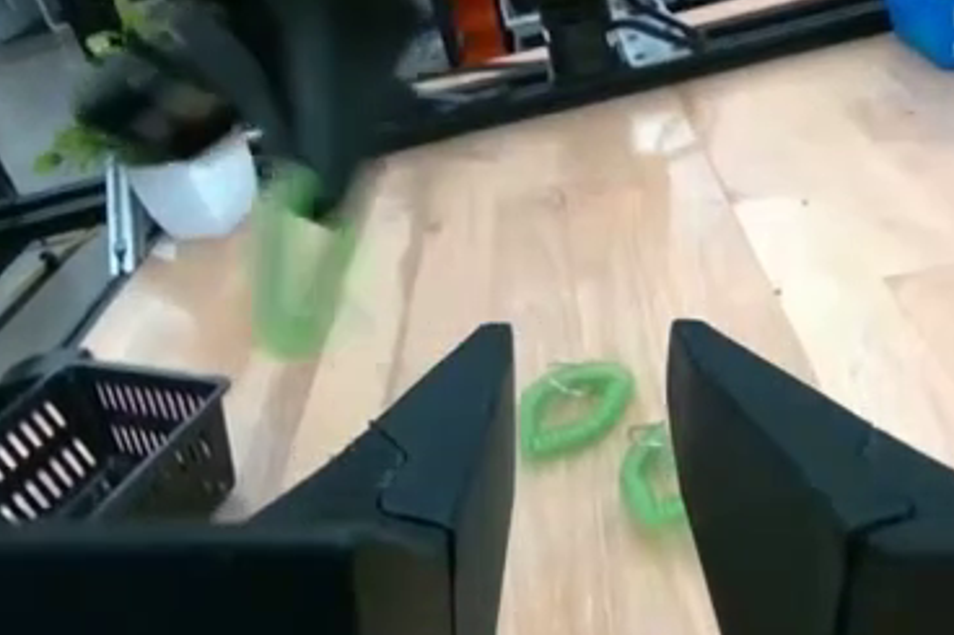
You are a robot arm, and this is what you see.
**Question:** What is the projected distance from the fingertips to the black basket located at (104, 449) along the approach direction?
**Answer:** Close to 0.243 metres.

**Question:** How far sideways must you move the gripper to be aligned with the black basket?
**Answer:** Roughly 0.205 metres left for the black basket.

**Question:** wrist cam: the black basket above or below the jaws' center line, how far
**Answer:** I'd say 0.195 metres down.

